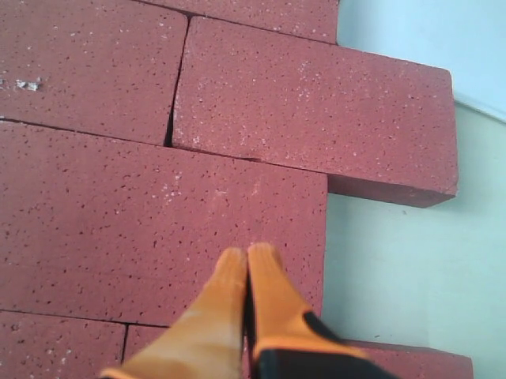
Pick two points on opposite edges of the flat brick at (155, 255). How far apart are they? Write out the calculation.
True size: about 11.7 cm
Endpoints: (148, 323), (167, 150)
Size in the image = sqrt((167 - 148)^2 + (323 - 150)^2) = 174 px
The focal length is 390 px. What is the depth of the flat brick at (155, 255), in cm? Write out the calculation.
Distance = focal length * true size / size in the image = 390 * 11.7 / 174 = 26.2 cm
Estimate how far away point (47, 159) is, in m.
0.267
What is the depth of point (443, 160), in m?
0.325
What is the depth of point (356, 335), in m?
0.320
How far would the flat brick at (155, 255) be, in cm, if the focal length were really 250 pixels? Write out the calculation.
Distance = focal length * true size / size in the image = 250 * 11.7 / 174 = 16.8 cm
